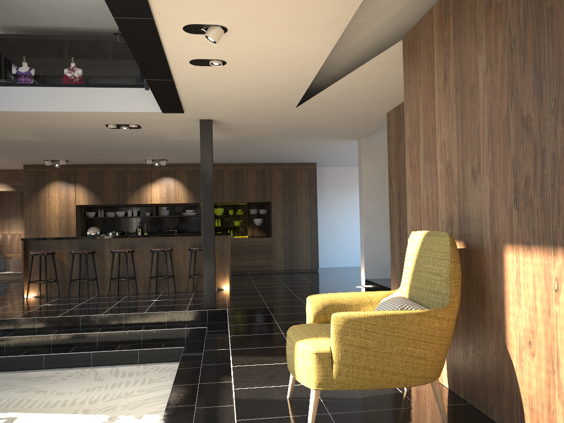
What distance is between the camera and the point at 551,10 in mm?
2246

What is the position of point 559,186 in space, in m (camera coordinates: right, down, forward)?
(1.26, -0.14, 2.22)

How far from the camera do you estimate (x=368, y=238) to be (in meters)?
8.80

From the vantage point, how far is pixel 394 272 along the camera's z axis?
6.68 m

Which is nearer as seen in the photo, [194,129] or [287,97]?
[287,97]

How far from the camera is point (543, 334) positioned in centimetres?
235

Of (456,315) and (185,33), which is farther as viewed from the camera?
(185,33)

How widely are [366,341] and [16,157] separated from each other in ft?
32.1

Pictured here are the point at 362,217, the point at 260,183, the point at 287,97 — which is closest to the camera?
the point at 287,97

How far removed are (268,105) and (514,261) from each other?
4.28 meters

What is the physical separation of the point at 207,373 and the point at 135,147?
19.6 feet

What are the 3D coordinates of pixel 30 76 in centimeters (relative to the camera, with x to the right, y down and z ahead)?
(-1372, -774, 2665)

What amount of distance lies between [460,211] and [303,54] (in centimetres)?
215

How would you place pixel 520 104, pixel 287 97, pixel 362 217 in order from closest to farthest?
pixel 520 104, pixel 287 97, pixel 362 217

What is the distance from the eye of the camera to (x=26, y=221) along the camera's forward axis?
1128cm

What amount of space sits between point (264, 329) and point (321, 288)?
3511mm

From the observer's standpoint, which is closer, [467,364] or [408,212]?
[467,364]

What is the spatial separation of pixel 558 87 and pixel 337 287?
6970 millimetres

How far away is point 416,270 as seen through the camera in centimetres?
307

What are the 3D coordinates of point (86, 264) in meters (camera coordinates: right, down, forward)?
(-3.30, 0.79, 8.25)

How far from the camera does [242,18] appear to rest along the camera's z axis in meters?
3.62

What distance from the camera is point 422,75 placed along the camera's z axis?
3.68m

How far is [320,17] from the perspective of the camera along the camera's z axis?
3.64 m
